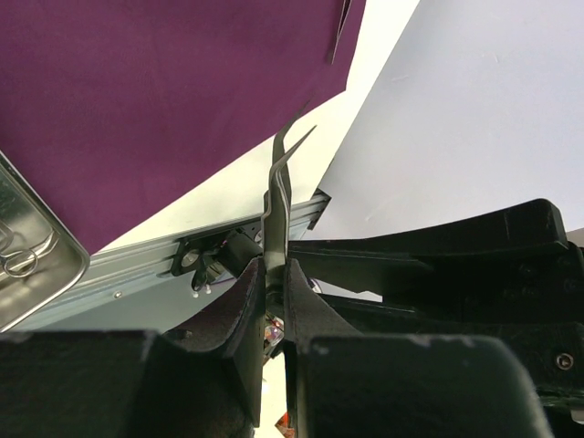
Question: Give me the range from the camera to the thin curved metal instrument located at x=278, y=192. (in inches)
Answer: 5.3 in

Question: Answer this for the image: the spot at x=383, y=273 closer to the camera than the spot at x=78, y=117? Yes or no?
Answer: yes

Question: Tell which is farther away: the spot at x=88, y=55 or the spot at x=508, y=65.
Answer: the spot at x=508, y=65

Question: The spot at x=71, y=60 closer than 6 in to the lens? Yes or no?
Answer: no

Question: How far does the spot at x=136, y=410 lie from the point of view of this shot? (in inches)
Answer: 1.1 in

Question: Depth estimate for the spot at x=249, y=188, please. (in inches)
Answer: 20.6 in

